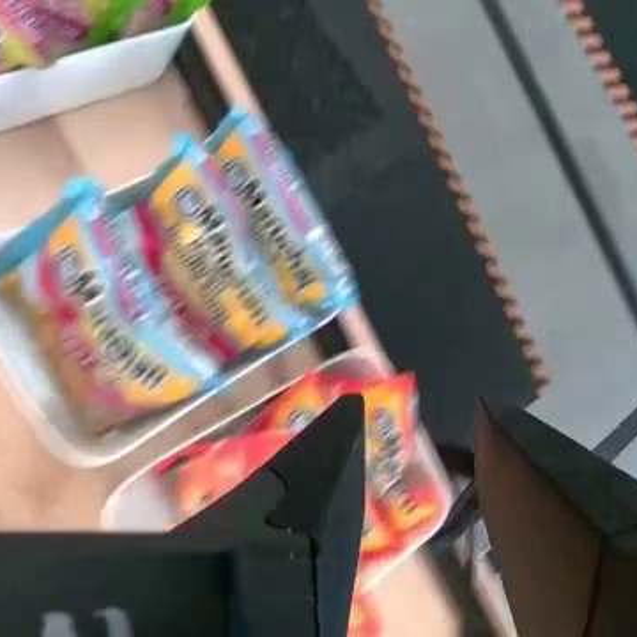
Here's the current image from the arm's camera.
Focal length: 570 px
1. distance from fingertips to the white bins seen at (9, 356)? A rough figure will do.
30 centimetres
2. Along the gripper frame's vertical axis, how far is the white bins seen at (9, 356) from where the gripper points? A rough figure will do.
down by 8 centimetres
